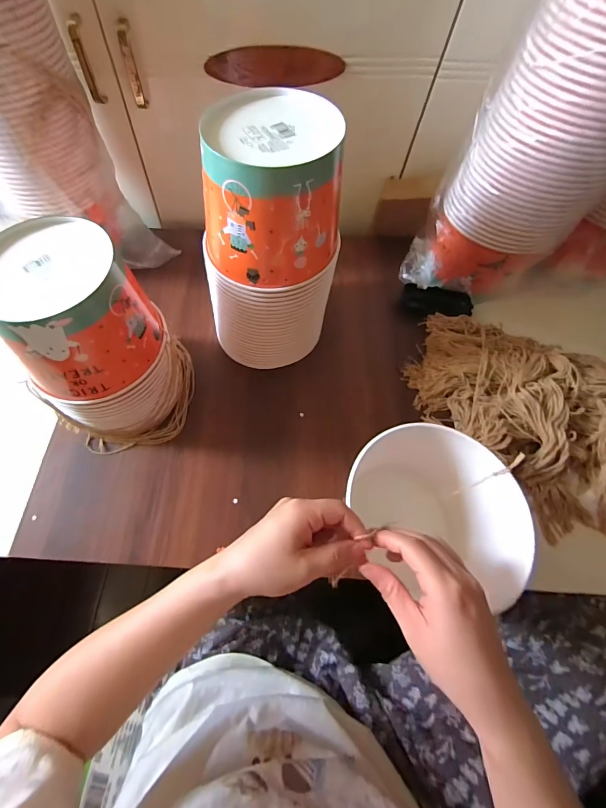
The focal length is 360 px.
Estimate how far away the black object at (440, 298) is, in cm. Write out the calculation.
Edge pixels: (400, 299), (472, 309)
Actual size ≈ 12.0 cm
Size in pixels = √((472 − 400)² + (309 − 299)²) = 73 px
Distance from the camera = focal length × actual size / size in pixels = 360 × 12.0 / 73 = 59.2 cm
